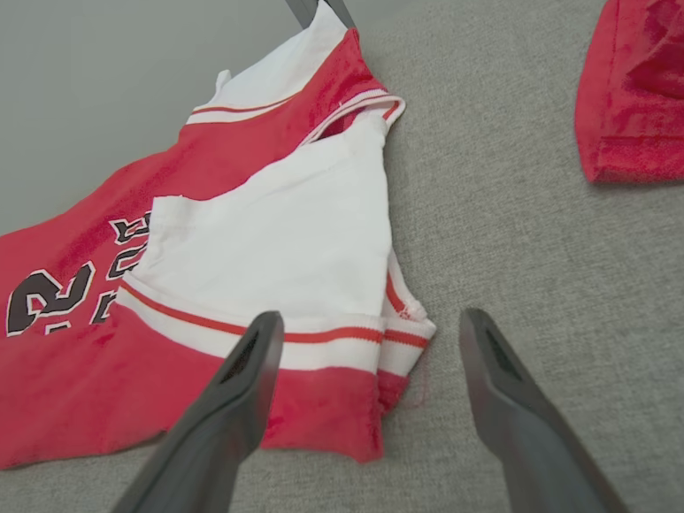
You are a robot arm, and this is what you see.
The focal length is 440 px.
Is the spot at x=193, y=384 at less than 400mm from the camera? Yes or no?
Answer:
yes
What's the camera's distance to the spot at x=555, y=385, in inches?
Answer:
Relative to the camera, the spot at x=555, y=385 sits at a depth of 4.5in.
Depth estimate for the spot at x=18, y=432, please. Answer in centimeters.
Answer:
Along the camera's viewing axis, the spot at x=18, y=432 is 21.9cm out.
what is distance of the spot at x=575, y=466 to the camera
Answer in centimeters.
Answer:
The camera is separated from the spot at x=575, y=466 by 6.1cm.
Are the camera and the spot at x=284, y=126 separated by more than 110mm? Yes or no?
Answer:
yes
